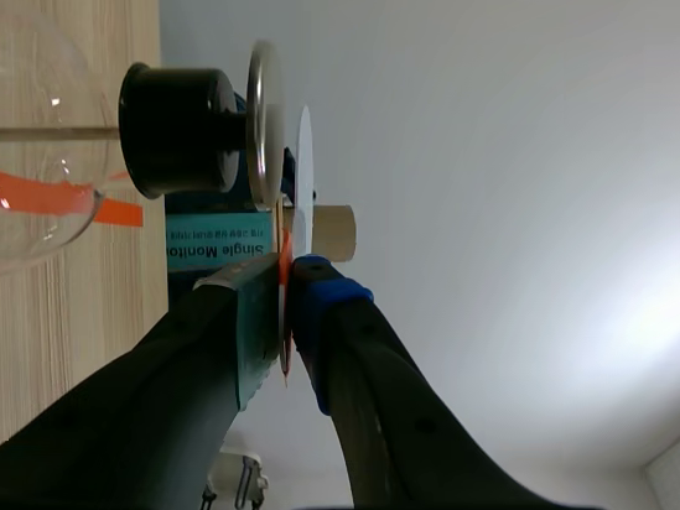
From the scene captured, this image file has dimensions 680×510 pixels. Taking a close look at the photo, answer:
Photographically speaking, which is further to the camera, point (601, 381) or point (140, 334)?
point (601, 381)

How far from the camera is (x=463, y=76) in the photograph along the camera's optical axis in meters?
0.901

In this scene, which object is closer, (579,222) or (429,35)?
(429,35)

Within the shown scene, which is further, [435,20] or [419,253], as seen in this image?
[419,253]

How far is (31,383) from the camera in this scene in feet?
0.877

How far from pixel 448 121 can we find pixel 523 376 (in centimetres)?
108.4

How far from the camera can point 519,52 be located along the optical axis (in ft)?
2.853

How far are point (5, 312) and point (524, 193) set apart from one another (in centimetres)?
105.5

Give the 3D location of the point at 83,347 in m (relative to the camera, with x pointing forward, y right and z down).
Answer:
(0.326, -0.176, 0.063)

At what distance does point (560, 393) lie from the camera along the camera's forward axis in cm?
176.9

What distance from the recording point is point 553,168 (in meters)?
1.055

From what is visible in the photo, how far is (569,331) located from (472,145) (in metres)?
0.793

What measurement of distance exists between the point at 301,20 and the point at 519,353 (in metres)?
1.234

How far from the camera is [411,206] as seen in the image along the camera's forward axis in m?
1.127

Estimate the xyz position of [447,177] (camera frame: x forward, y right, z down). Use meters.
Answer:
(1.068, 0.236, -0.170)

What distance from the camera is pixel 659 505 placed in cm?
219.3

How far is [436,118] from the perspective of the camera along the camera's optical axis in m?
0.962
